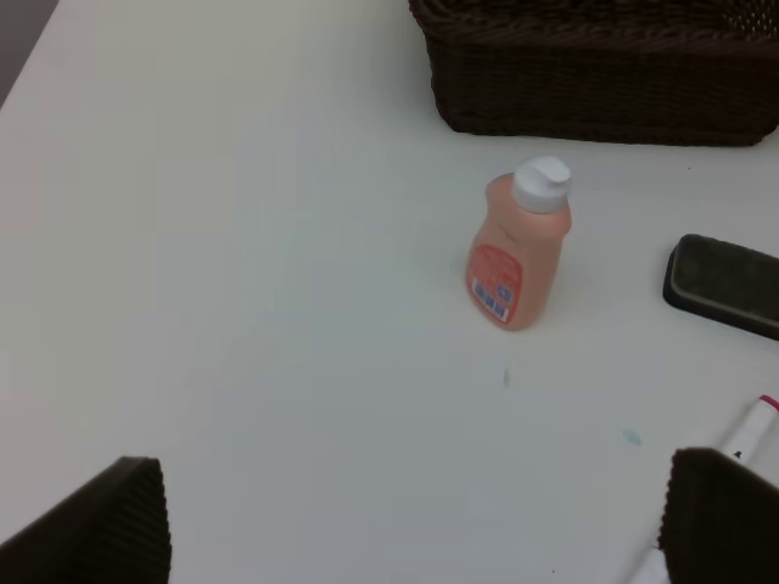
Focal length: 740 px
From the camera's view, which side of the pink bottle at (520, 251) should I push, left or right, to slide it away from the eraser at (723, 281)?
Right

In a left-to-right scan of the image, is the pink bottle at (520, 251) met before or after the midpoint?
After

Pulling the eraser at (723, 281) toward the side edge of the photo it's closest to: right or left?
Right

